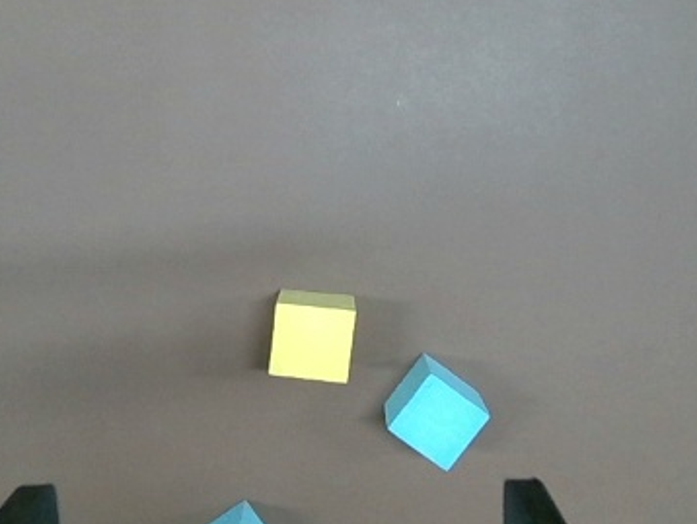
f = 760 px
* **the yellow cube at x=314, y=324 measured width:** 6 cm
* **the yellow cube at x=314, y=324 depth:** 59 cm
